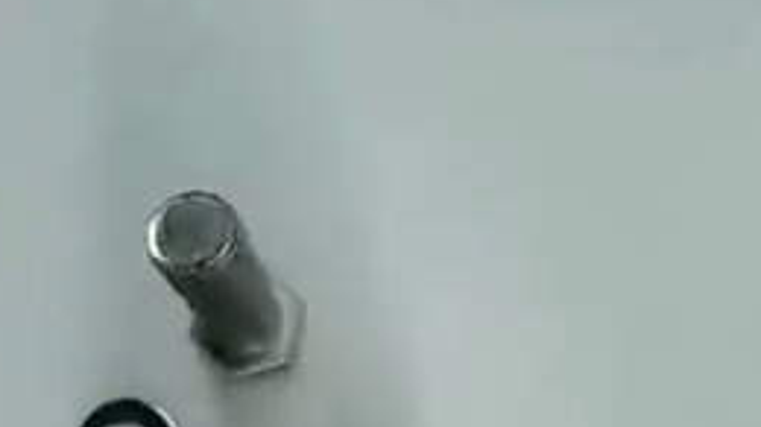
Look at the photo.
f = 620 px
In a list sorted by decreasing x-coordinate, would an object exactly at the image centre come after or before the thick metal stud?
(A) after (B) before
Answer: B
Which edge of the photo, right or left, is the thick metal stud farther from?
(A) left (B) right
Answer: B
